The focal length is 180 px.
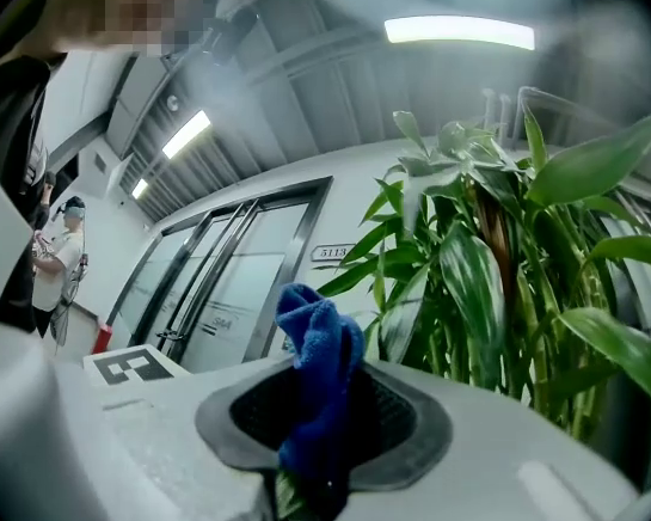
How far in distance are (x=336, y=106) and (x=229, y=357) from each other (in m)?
2.335

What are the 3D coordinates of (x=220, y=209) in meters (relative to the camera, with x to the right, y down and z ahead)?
(-1.319, -0.645, 2.050)

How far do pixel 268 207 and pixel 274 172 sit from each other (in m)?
0.804

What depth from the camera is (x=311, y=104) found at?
5.190 ft

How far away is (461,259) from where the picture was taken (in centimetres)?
14.0

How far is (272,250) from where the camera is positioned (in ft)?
4.087

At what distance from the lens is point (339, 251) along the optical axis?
941 millimetres

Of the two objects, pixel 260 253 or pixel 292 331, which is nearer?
pixel 292 331

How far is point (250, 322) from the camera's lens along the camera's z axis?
937 millimetres

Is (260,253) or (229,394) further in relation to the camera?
(260,253)

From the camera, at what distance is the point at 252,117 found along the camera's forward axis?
5.823 ft

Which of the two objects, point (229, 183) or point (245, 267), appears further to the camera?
point (229, 183)

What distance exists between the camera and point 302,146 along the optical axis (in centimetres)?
200.4

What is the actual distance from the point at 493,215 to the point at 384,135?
206.9 centimetres

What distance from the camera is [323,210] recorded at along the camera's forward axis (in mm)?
1229

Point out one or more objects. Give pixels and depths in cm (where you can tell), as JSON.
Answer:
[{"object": "cloth", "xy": [318, 381], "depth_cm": 8.2}, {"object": "person", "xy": [57, 262]}]

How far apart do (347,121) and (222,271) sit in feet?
6.334

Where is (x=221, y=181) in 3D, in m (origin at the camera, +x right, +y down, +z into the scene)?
(-1.735, -1.338, 2.655)
